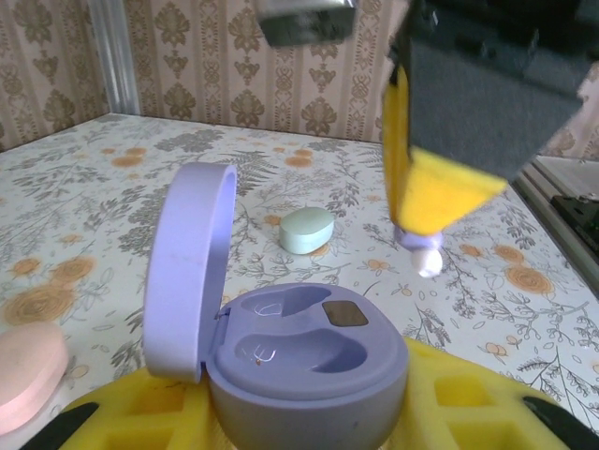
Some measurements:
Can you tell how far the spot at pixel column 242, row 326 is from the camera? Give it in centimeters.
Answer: 7.4 cm
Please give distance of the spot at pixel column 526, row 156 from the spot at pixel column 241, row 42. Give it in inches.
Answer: 25.3 in
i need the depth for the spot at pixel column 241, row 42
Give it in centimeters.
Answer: 65.2 cm
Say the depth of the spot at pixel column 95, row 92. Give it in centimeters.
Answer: 67.8 cm
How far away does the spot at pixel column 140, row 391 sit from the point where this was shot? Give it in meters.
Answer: 0.066 m
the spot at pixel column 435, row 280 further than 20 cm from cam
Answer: Yes
